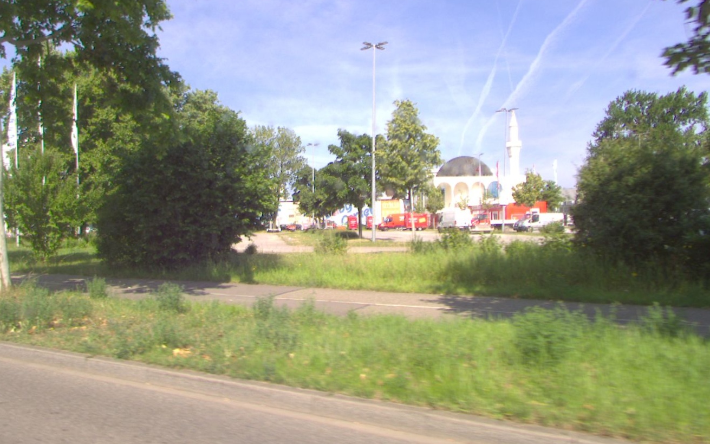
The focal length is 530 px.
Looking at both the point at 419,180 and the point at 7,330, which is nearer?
the point at 7,330

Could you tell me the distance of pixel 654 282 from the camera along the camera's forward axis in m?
11.8

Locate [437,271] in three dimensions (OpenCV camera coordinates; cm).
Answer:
(201, 119, 1360)

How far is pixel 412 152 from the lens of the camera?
2161cm

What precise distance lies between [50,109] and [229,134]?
5682 mm

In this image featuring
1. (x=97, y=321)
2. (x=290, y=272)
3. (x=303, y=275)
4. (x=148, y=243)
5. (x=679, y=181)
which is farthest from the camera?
(x=148, y=243)

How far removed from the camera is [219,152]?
16.9m

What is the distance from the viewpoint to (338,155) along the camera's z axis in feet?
126

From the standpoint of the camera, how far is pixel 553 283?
40.0 feet

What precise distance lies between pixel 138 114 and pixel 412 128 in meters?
12.3

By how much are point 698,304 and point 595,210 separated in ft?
12.0

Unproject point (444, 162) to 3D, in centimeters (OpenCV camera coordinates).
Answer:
(368, -239, 2299)

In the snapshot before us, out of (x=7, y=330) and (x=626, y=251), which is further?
(x=626, y=251)

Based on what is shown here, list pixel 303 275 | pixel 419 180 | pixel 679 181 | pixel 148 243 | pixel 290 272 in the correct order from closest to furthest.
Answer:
pixel 679 181, pixel 303 275, pixel 290 272, pixel 148 243, pixel 419 180

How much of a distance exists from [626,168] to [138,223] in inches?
582

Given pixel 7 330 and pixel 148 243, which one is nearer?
pixel 7 330

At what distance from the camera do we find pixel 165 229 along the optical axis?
17024mm

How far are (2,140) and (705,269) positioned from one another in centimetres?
1428

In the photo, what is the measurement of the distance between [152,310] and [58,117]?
7401 mm

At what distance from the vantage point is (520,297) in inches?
454

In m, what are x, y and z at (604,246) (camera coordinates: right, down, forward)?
(5.55, 0.54, 12.68)

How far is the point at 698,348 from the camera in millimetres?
5769

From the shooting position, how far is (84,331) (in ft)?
23.8
